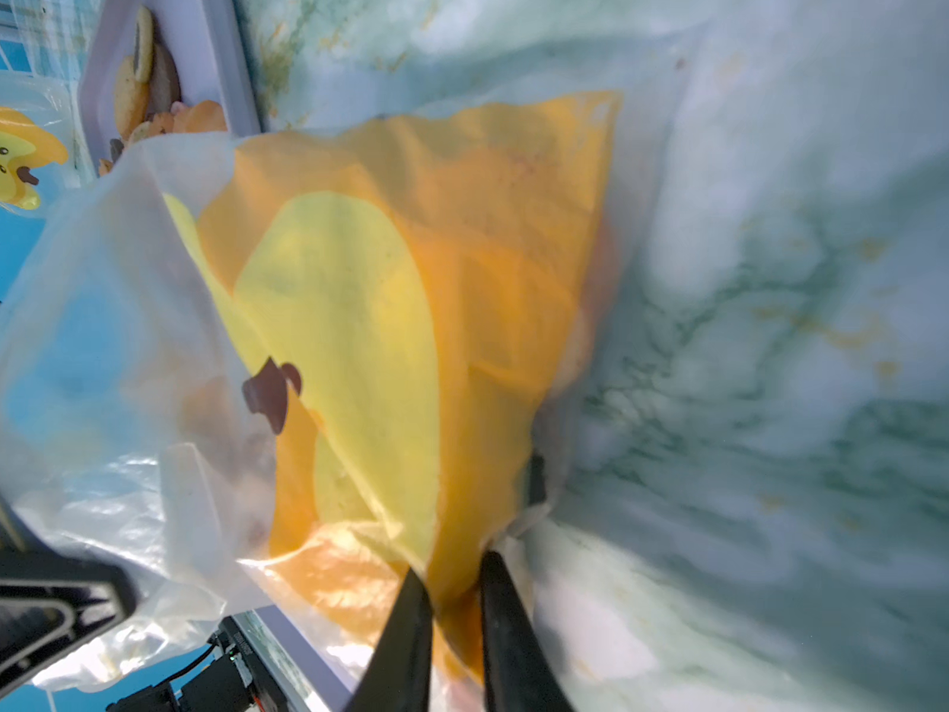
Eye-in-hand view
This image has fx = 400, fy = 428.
The gap from the gripper tips to the lilac tray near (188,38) is around 0.22 meters.
